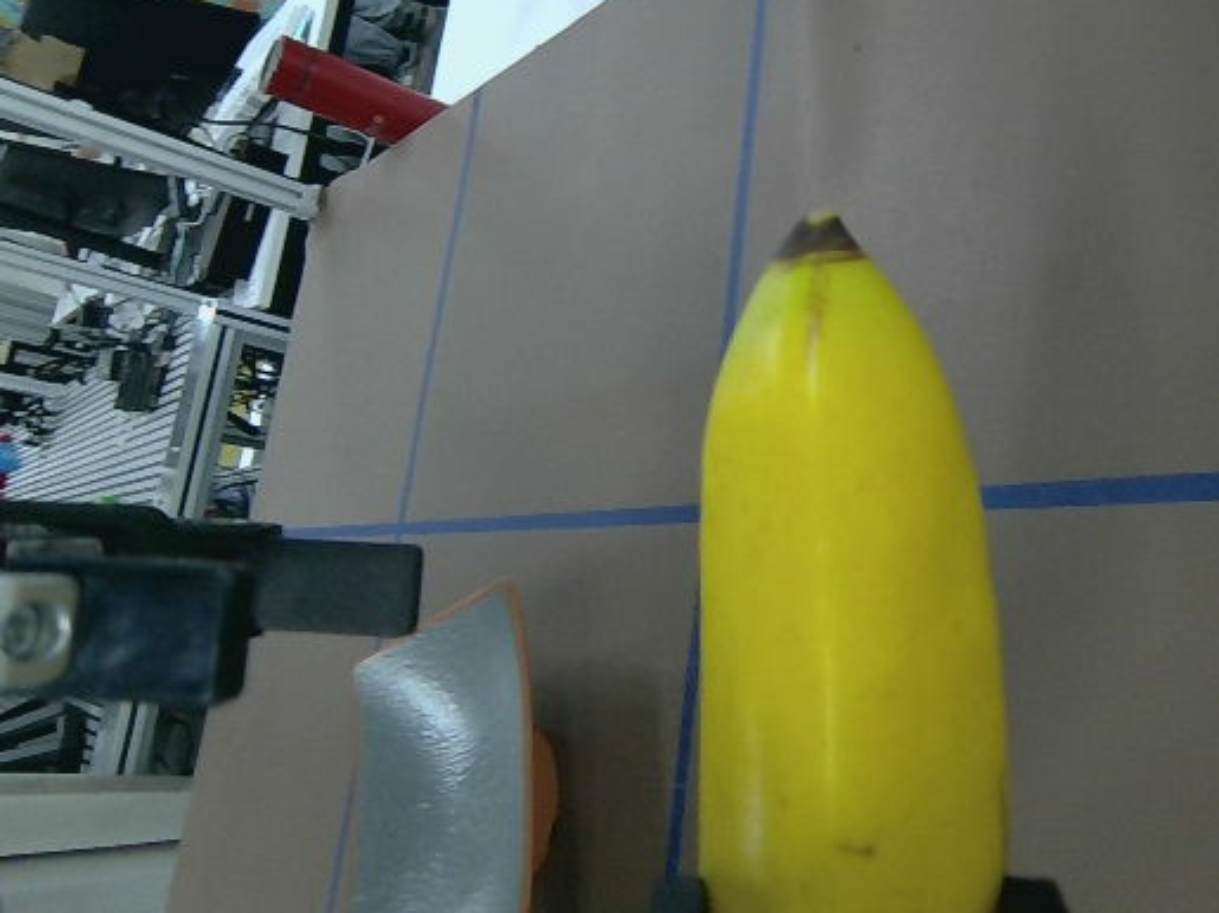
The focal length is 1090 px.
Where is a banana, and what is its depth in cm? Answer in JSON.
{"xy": [848, 623], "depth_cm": 12.3}
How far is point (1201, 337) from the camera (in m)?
0.397
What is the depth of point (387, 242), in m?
1.072
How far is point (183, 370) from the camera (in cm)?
174.6
